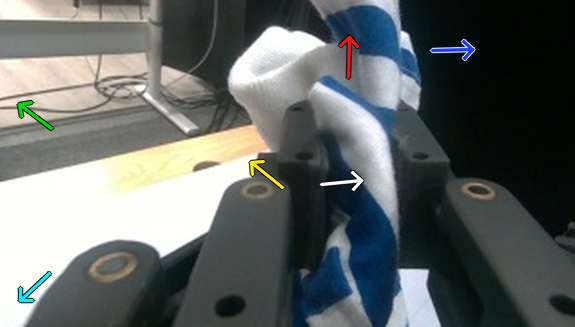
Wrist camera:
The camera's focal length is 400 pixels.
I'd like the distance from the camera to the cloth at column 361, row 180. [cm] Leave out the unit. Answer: 8.6
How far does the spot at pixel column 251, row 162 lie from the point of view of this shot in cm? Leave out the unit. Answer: 55.4
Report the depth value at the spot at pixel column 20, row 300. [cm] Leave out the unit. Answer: 31.9
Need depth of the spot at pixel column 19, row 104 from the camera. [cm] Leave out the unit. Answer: 182.5
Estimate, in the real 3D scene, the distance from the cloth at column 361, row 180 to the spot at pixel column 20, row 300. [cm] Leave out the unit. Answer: 33.8
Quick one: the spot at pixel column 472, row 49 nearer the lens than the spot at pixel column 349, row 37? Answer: Nope.
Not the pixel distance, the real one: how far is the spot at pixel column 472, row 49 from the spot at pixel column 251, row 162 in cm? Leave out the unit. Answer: 78.3
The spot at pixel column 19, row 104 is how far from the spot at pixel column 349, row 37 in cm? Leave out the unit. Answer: 210.8
